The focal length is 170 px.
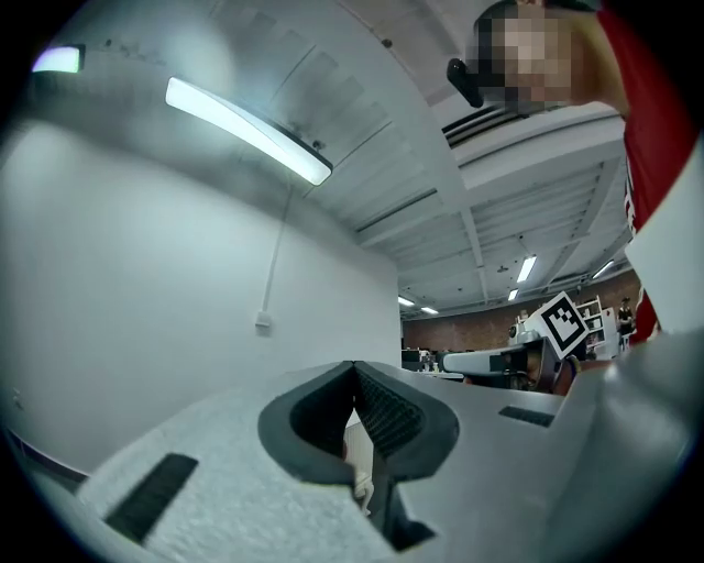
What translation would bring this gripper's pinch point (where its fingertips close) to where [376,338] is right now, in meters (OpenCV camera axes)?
(0.310, 0.687, 1.870)

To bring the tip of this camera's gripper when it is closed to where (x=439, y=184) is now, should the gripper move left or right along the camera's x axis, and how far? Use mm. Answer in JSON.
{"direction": "right", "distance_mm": 723}

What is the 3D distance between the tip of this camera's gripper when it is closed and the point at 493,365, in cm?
17.6

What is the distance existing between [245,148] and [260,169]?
0.796 ft

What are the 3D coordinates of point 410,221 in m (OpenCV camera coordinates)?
(0.642, -0.617, 1.675)

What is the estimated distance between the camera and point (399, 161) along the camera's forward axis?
122.8 cm

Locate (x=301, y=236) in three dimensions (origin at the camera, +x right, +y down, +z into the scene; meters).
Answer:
(-0.468, -0.399, 1.517)

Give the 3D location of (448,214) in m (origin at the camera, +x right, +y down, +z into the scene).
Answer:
(1.208, -0.796, 1.819)

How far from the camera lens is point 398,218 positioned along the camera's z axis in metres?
1.800

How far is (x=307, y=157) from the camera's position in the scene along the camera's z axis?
88.8cm

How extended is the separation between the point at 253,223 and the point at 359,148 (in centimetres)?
104.9

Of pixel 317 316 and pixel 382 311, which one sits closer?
pixel 317 316

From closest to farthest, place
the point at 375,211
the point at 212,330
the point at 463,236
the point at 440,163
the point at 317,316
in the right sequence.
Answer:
the point at 212,330 → the point at 440,163 → the point at 317,316 → the point at 375,211 → the point at 463,236

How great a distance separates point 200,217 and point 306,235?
3.001 ft

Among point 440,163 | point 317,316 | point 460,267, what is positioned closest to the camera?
point 440,163

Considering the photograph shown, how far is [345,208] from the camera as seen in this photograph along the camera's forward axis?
181.4 cm

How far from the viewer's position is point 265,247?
4.001 feet

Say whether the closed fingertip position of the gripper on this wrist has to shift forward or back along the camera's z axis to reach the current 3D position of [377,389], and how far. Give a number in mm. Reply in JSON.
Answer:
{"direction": "back", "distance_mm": 35}

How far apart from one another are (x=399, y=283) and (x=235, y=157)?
12.521 feet

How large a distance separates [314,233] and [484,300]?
18.717 ft

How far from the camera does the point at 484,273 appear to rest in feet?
9.511

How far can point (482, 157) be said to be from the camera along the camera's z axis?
108.0 centimetres

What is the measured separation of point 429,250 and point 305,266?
2.083 metres

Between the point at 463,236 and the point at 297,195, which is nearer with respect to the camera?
the point at 297,195

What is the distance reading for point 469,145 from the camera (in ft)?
3.614

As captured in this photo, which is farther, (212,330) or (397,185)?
(397,185)

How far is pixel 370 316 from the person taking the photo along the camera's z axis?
1990 millimetres
